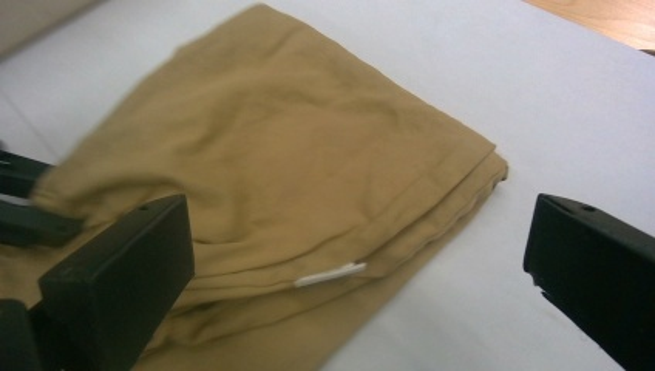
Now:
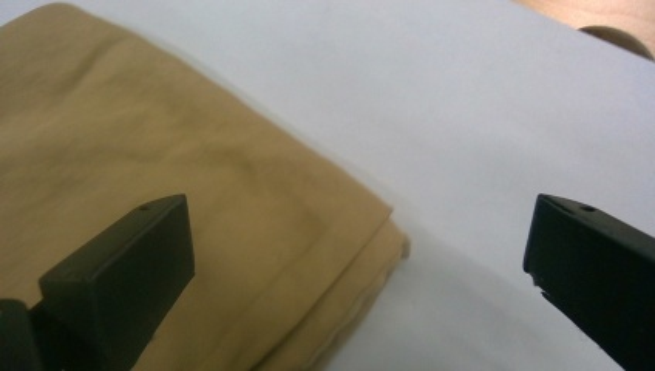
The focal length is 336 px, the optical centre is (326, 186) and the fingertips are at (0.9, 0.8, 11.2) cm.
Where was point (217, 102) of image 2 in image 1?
[367, 73]
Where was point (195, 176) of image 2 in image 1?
[354, 117]
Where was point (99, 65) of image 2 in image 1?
[289, 42]
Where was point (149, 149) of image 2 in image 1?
[321, 97]
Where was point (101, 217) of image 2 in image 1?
[293, 134]
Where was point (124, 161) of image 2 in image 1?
[306, 103]
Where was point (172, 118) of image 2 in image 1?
[336, 80]
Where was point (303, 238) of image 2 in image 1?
[434, 157]
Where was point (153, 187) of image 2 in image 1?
[324, 122]
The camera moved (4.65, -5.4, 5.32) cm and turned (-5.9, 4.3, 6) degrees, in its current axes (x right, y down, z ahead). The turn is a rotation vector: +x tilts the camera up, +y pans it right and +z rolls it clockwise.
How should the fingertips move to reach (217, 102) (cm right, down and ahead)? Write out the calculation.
In image 1: (367, 73)
Lens distortion: small
With the camera's turn undone = (367, 73) rotated by (5.9, -4.3, -6) degrees = (328, 31)
Parallax in x = 328 - 217 = 111 px
Pixels from centre = 328 - 326 = 2 px
Depth = (focal length * move right - pixels from centre * move ahead) / parallax = (336 * 4.65 - 2 * 5.32) / 111 = (1562.4 - 10.64) / 111 = 1551.76 / 111 = 14.0 cm
Right of the camera = (x - centre x) * depth / focal length = (217 - 326) * 14.0 / 336 = -4.5 cm
Down from the camera = (y - centre y) * depth / focal length = (102 - 186) * 14.0 / 336 = -3.5 cm
Offset = (right, down, depth) - fingertips = (-4.5, -3.5, 14.0) - (0.9, 0.8, 11.2) = (-5.4, -4.3, 2.8) cm
Would closing now pinch that exact spot? no
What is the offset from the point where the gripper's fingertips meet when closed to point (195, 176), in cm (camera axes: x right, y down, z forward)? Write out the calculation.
In image 1: (354, 117)
Lens distortion: small
With the camera's turn undone = (354, 117) rotated by (5.9, -4.3, -6) degrees = (320, 79)
Parallax in x = 320 - 195 = 125 px
Pixels from centre = 320 - 326 = -6 px
Depth = (focal length * move right - pixels from centre * move ahead) / parallax = (336 * 4.65 - (-6) * 5.32) / 125 = (1562.4 - (-31.92)) / 125 = 1594.32 / 125 = 12.8 cm
Right of the camera = (x - centre x) * depth / focal length = (195 - 326) * 12.8 / 336 = -5.0 cm
Down from the camera = (y - centre y) * depth / focal length = (176 - 186) * 12.8 / 336 = -0.4 cm
Offset = (right, down, depth) - fingertips = (-5.0, -0.4, 12.8) - (0.9, 0.8, 11.2) = (-5.9, -1.2, 1.6) cm
Would closing now pinch that exact spot? no
